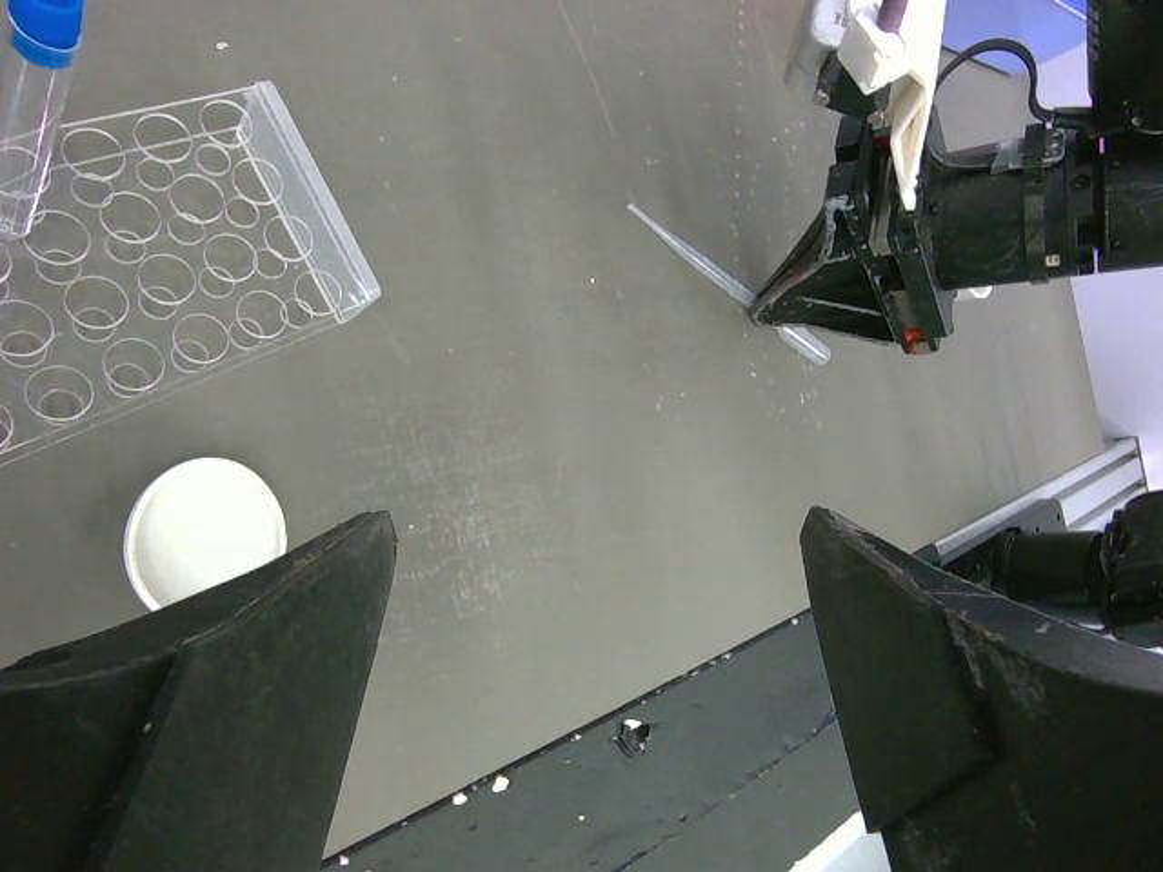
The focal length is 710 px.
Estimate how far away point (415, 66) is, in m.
0.291
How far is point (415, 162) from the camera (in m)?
0.287
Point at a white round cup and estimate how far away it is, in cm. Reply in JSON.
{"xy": [206, 529], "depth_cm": 21.7}
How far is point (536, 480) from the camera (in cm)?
30.3
